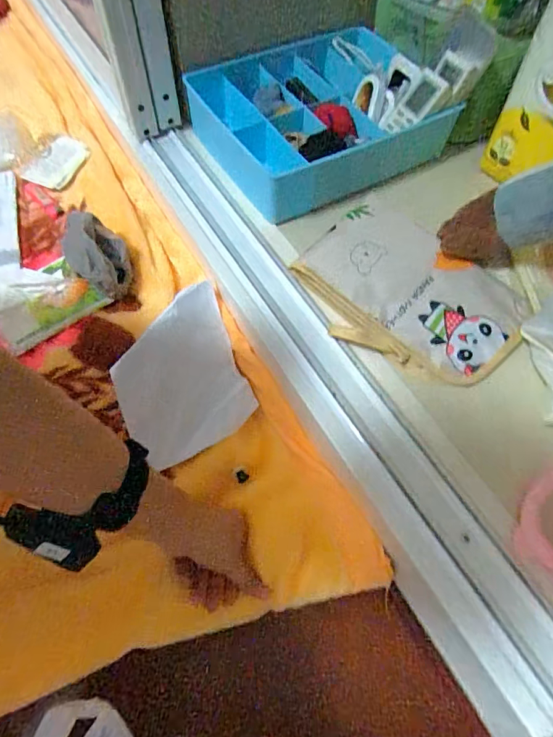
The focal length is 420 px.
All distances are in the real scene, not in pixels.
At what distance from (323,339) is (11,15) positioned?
3.135 feet

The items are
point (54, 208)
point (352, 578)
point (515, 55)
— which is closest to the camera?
point (352, 578)

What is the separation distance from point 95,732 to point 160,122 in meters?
0.698

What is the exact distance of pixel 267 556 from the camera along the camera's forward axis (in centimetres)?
41.3

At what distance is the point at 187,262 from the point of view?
0.553 meters

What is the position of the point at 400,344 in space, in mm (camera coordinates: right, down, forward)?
(132, -25, 446)

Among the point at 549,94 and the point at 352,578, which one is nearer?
the point at 352,578

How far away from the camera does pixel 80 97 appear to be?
69.6cm

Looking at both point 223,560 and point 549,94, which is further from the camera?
point 549,94

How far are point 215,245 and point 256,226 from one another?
0.187 ft

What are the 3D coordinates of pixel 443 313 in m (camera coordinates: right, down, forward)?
(0.183, -0.060, 0.458)

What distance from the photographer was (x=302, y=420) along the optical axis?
0.470 m

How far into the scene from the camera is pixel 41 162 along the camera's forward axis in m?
0.629

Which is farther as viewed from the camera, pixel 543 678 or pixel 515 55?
pixel 515 55

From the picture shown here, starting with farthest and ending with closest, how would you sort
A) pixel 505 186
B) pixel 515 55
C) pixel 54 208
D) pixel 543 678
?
1. pixel 54 208
2. pixel 515 55
3. pixel 505 186
4. pixel 543 678

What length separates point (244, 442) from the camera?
47.5 cm

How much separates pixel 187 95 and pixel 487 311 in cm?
47.3

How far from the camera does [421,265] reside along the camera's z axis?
1.546 feet

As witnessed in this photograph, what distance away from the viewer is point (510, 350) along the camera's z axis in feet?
1.483

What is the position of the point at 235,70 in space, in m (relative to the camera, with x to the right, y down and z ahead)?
(-0.055, -0.396, 0.555)

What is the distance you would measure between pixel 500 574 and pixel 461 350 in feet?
0.701

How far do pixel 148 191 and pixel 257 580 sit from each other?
1.713 ft

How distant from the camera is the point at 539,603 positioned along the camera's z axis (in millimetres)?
346
